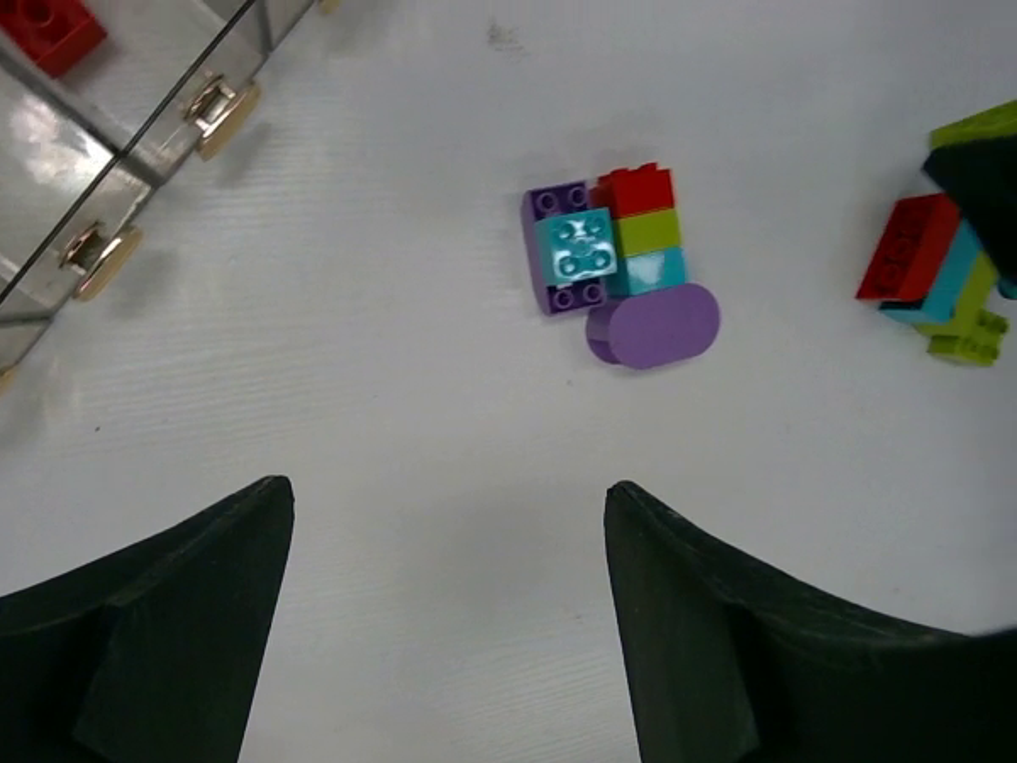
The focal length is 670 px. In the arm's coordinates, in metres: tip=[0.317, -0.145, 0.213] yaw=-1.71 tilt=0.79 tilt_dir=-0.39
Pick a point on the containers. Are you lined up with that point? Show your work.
Containers: at (83, 161)
Where the gripper would land if it went straight down: (363, 402)
Gap right in the picture ≈ -0.124 m
Gap up in the picture ≈ 0.112 m
Picture right, in the arm's axes = (cos(yaw), sin(yaw)) = (cos(-1.71), sin(-1.71)) = (-0.139, -0.990)
Picture up, in the arm's axes = (-sin(yaw), cos(yaw)) = (0.990, -0.139)
Move = gap right × picture right + gap up × picture up = -0.124 × (-0.139, -0.990) + 0.112 × (0.990, -0.139) = (0.128, 0.107) m
Goal = tip + move = (0.317, -0.145) + (0.128, 0.107) = (0.445, -0.038) m
Length of the move = √(0.128² + 0.107²) = 0.167 m
Lined up (within 0.02 m)? 0.167 ≥ 0.02, so no
